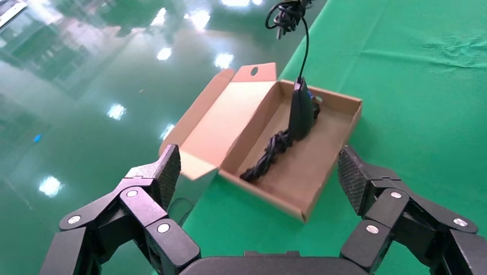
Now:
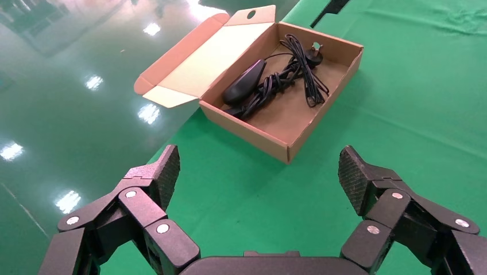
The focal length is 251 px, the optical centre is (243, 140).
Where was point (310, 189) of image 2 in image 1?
[328, 246]
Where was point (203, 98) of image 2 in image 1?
[221, 167]
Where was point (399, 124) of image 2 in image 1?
[406, 172]
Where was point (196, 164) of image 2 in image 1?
[223, 227]
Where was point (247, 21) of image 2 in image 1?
[251, 78]
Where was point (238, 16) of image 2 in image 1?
[243, 72]
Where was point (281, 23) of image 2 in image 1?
[283, 81]
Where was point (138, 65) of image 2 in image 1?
[159, 129]
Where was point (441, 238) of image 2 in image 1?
on the gripper
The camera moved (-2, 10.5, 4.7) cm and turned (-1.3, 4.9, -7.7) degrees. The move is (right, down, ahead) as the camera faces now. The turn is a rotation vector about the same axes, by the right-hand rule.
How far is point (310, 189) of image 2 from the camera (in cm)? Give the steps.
Same point in image 1: (328, 246)
Lens distortion: small
With the camera's turn undone = (328, 246) rotated by (1.3, -4.9, 7.7) degrees = (290, 246)
Disparity in y = 246 − 189 = 57 px
Pixels from centre = 246 − 140 = 106 px
Depth = (focal length × move down − pixels from centre × move ahead) ÷ disparity = (251 × 10.5 − 106 × 4.7) ÷ 57 = (2635.5 − 498.2) ÷ 57 = 2137.3 ÷ 57 = 37.5 cm
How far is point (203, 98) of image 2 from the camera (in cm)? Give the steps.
Same point in image 1: (221, 167)
Lens distortion: small
With the camera's turn undone = (221, 167) rotated by (1.3, -4.9, 7.7) degrees = (196, 157)
Disparity in y = 157 − 98 = 59 px
Pixels from centre = 157 − 140 = 17 px
Depth = (focal length × move down − pixels from centre × move ahead) ÷ disparity = (251 × 10.5 − 17 × 4.7) ÷ 59 = (2635.5 − 79.9) ÷ 59 = 2555.6 ÷ 59 = 43.3 cm
